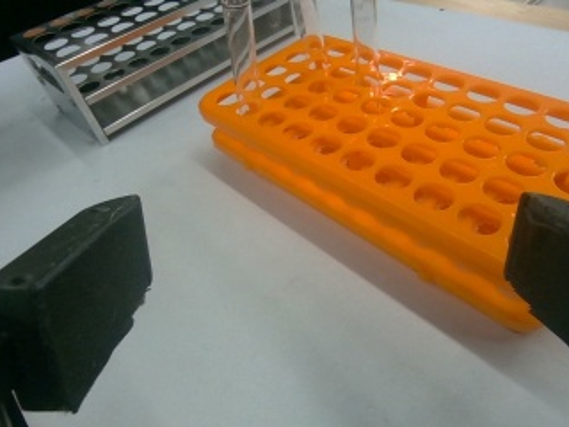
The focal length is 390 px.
Please estimate how far the surface at column 237, row 45 lies from the surface at column 397, row 61. [m]
Answer:
0.117 m
Which lies at the greater depth: the surface at column 235, row 164 or the surface at column 216, row 292?
Answer:
the surface at column 235, row 164
Distance of the surface at column 253, row 356 from the lens? [m]
Answer:
0.190 m
How far is the surface at column 397, row 61 from me, looking through this camera? [m]
Answer:
0.265 m
distance from camera to the surface at column 415, row 79? [m]
Answer:
0.259 m
Can you tell how far the surface at column 237, row 45 is from the camera? [m]
Answer:
0.213 m
